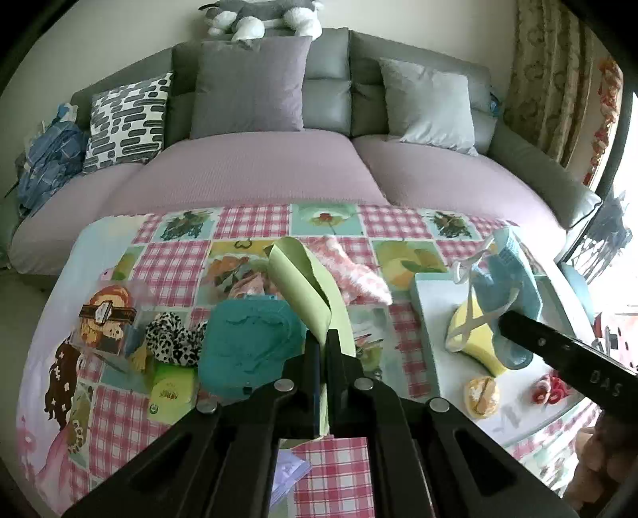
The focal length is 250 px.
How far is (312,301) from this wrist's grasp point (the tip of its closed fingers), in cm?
2.3

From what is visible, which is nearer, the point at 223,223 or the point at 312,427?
the point at 312,427

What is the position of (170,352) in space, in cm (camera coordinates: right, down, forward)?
(-14.7, 7.8, 20.3)

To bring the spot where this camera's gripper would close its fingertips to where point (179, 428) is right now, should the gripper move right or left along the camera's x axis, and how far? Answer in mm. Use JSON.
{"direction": "left", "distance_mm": 41}

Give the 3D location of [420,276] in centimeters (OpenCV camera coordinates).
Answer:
(13.0, 0.3, 29.1)

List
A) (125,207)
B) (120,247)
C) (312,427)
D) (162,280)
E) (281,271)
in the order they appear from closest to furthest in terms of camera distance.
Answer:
(312,427) < (281,271) < (162,280) < (120,247) < (125,207)

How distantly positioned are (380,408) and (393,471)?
2.5 cm

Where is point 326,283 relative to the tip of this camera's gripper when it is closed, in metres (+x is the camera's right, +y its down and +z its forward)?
(0.005, -0.029, 0.007)

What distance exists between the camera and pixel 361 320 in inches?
10.94

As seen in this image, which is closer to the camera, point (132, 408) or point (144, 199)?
point (132, 408)

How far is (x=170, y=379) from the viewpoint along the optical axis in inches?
7.54

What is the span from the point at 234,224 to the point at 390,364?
312 millimetres

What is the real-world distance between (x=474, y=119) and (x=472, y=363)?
45.34 inches

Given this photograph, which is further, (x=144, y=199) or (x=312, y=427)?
(x=144, y=199)

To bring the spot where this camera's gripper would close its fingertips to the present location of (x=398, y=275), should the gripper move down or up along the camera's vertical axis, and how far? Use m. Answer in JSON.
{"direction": "up", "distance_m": 0.033}

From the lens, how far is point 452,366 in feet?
0.769

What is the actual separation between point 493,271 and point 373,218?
0.966 ft

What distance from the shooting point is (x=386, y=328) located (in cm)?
27.2

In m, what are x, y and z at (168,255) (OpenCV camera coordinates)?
(-0.231, -0.029, 0.328)

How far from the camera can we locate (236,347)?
15.8 cm

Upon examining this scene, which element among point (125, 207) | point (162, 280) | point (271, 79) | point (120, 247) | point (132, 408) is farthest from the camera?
point (271, 79)

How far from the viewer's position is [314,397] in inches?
2.95

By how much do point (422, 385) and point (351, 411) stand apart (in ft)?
0.650

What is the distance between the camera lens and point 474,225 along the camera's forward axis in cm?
42.4

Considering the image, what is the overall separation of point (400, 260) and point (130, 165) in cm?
95.1

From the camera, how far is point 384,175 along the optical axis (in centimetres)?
59.9

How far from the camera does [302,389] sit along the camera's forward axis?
0.257ft
